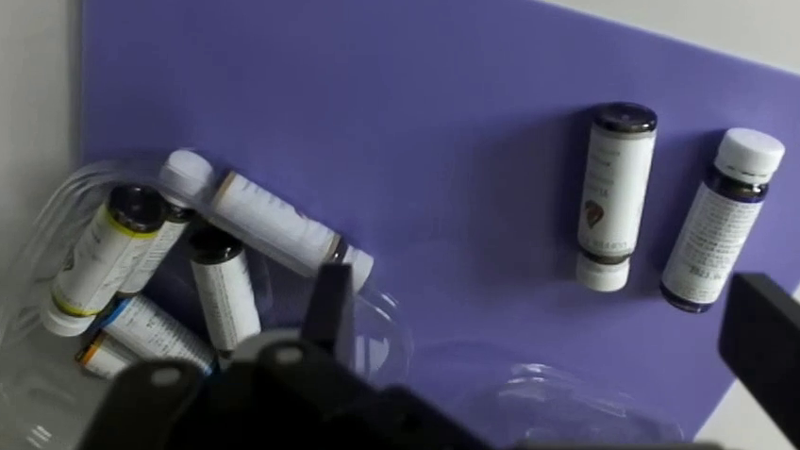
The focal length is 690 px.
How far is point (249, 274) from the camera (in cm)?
32.1
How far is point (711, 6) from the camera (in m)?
0.254
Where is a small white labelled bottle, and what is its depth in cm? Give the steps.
Pixel: (733, 189)
Opposite edges: (682, 310), (758, 131)
Size in the image = √((758 - 682)² + (310 - 131)²) = 194 px
Real size ≈ 8.0 cm
Distance from the camera = focal length · real size / size in the image = 690 · 8.0 / 194 = 28.5 cm
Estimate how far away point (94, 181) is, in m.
0.305
